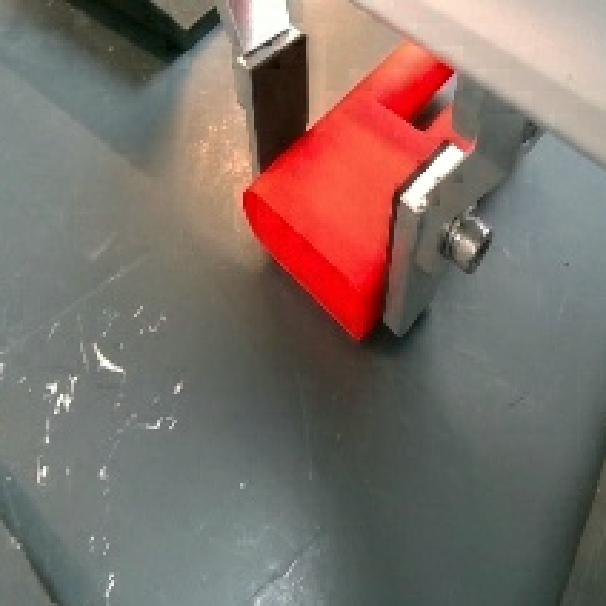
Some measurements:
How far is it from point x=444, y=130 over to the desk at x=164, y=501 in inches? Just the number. 4.9
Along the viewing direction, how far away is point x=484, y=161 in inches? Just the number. 4.2
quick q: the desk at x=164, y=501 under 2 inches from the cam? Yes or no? No.
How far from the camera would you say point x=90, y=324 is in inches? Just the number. 5.9
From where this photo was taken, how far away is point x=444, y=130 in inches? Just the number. 6.0
